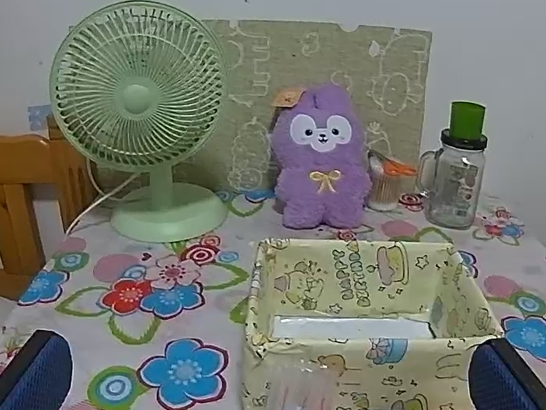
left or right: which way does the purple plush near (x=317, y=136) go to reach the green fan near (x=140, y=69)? left
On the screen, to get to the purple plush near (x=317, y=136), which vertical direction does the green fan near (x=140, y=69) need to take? down
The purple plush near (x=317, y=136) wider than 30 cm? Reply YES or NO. NO
